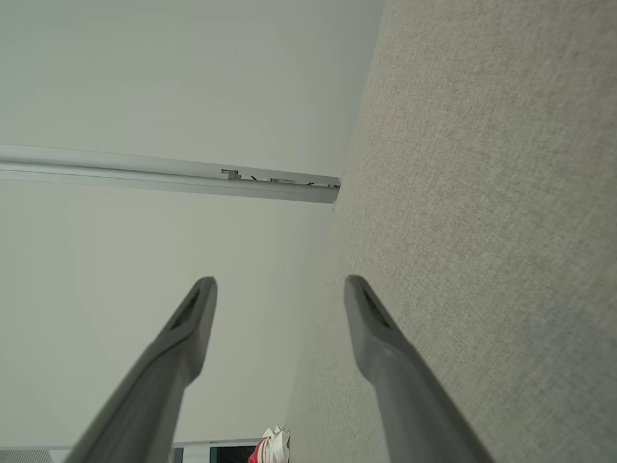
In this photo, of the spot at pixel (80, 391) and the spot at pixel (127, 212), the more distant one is the spot at pixel (80, 391).
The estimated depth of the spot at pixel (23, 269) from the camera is 67.3 cm.
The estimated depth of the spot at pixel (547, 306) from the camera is 12.9 cm.
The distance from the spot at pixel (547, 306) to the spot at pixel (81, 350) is 102.0 cm.
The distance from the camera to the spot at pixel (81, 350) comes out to 80.2 cm.
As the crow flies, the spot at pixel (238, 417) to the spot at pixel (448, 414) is 120.5 cm.
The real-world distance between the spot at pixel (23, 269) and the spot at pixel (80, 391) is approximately 42.8 cm.
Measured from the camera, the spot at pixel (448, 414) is 6.5 cm away.
